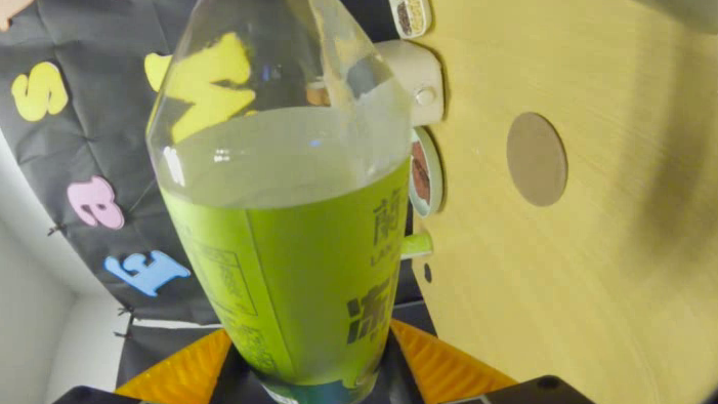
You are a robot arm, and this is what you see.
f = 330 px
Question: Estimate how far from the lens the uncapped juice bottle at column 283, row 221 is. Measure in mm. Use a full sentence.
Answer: From where the picture was taken, the uncapped juice bottle at column 283, row 221 is about 64 mm away.

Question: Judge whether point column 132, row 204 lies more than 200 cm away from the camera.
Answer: Nope.

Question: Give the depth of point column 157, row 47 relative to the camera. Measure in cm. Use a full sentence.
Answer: Seen from the camera, point column 157, row 47 lies at a depth of 61.5 cm.

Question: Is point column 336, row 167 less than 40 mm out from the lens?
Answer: Nope.

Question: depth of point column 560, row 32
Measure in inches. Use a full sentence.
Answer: In camera coordinates, point column 560, row 32 has a depth of 8.1 in.

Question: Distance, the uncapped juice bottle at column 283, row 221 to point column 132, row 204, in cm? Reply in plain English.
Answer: Straight-line distance, the uncapped juice bottle at column 283, row 221 to point column 132, row 204: 108.6 cm.

